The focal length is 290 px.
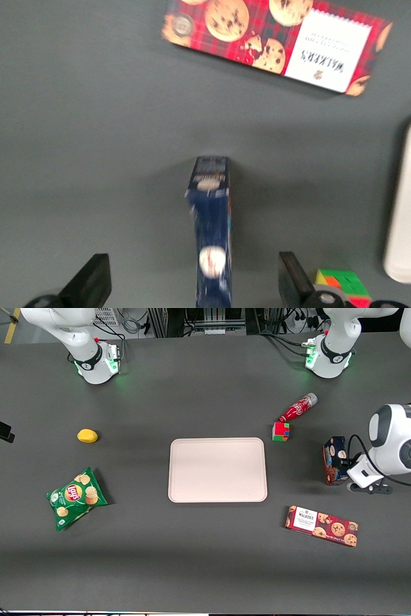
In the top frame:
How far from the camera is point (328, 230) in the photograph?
34.4 cm

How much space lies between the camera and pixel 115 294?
37.3 centimetres

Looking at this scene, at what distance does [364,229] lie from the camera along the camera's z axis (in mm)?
344

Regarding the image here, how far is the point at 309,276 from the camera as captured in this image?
1.190ft

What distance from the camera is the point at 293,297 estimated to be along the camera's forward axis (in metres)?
0.116

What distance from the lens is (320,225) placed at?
0.342 meters

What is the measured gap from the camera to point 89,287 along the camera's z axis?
12.4 centimetres

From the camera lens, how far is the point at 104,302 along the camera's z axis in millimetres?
140

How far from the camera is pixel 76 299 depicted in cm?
11.4
